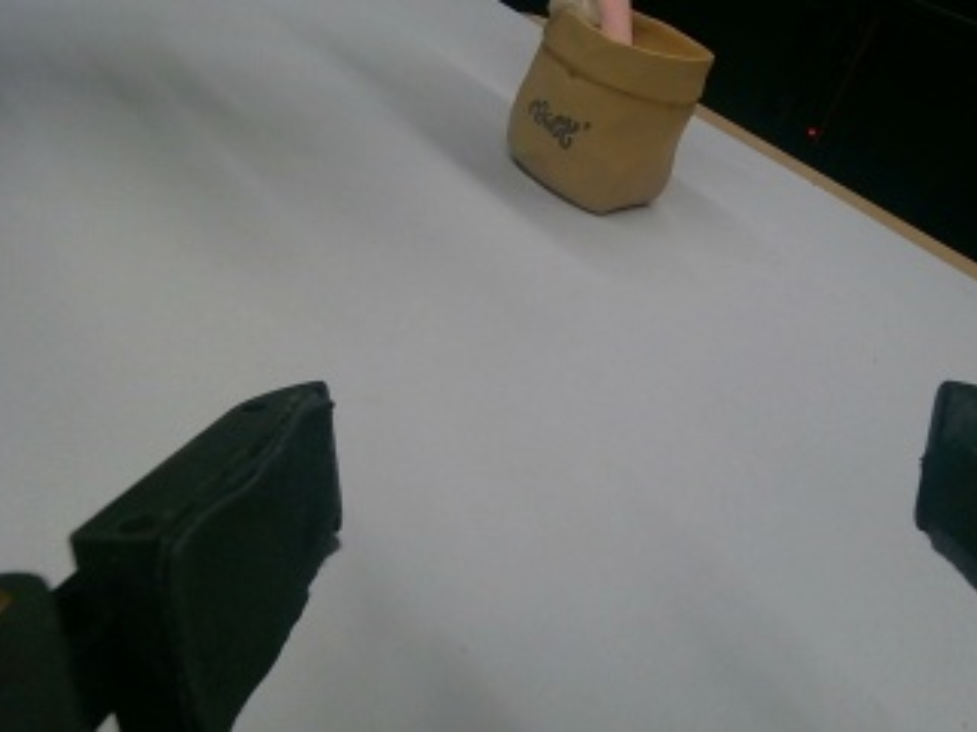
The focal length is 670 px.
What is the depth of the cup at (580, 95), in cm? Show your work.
Physical span: about 7.8 cm
Edges: (525, 74), (679, 134)
Span in pixels = sqrt((679 - 525)^2 + (134 - 74)^2) = 165 px
Distance = focal length * physical span / span in pixels = 670 * 7.8 / 165 = 31.7 cm
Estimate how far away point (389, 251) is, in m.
0.249
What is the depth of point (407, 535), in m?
0.158
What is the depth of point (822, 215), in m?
0.408
